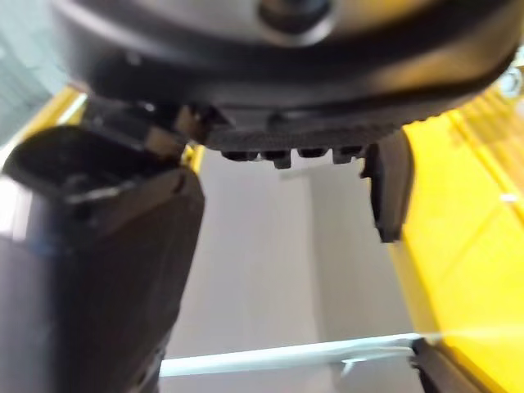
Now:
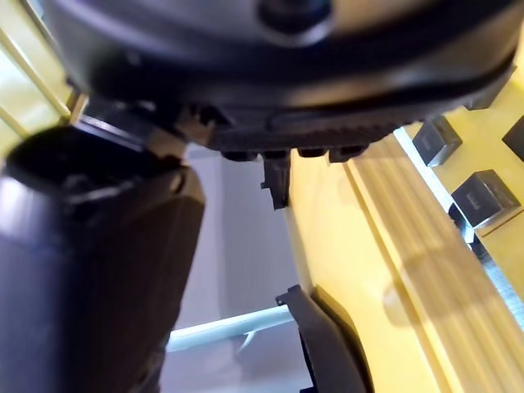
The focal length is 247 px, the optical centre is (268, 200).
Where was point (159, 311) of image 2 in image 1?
on the gripper
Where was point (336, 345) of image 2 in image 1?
out of view
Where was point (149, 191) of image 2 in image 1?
on the gripper
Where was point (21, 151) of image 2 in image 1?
on the gripper
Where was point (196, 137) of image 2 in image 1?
on the gripper
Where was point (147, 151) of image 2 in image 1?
on the gripper
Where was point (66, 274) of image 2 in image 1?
on the gripper
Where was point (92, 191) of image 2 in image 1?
on the gripper
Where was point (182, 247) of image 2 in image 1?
on the gripper
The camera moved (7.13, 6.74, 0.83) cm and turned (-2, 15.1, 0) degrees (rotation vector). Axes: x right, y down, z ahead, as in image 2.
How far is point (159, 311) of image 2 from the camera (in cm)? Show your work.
Same point in image 1: it moves with the camera, so can't triangulate
Depth ≈ 7.1 cm
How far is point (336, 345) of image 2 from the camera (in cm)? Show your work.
Same point in image 1: out of view, so can't triangulate
Depth ≈ 21.5 cm
